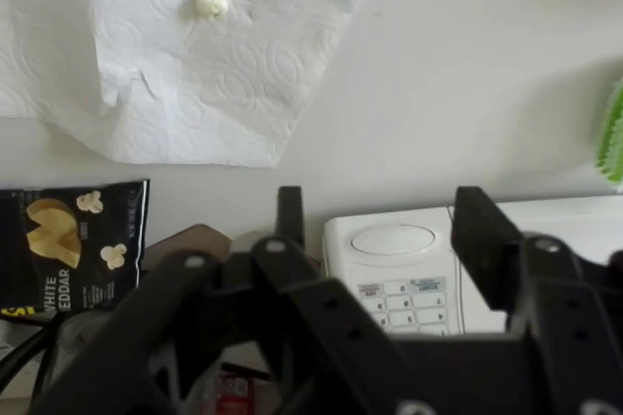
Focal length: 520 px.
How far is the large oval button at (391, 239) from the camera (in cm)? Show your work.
True size ≈ 6.6 cm
Endpoints: (350, 242), (435, 237)
Apparent size = sqrt((435 - 350)^2 + (242 - 237)^2) = 85 px
Distance = focal length * true size / apparent size = 520 * 6.6 / 85 = 40.4 cm
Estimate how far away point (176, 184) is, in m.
0.414
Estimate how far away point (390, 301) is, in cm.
37.6
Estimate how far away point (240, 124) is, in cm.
36.8
